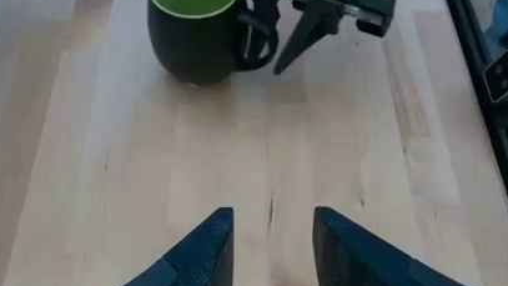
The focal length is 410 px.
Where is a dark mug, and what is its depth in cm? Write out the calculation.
Location: (201, 20)
Edge pixels: (150, 36), (245, 4)
Size in the image = sqrt((245 - 150)^2 + (36 - 4)^2) = 100 px
Actual size: about 9.4 cm
Distance = focal length * actual size / size in the image = 410 * 9.4 / 100 = 38.5 cm
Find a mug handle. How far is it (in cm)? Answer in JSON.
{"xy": [249, 64], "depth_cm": 40.9}
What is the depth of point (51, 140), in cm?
41.6
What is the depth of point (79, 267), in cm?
35.7
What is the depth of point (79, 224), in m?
0.376
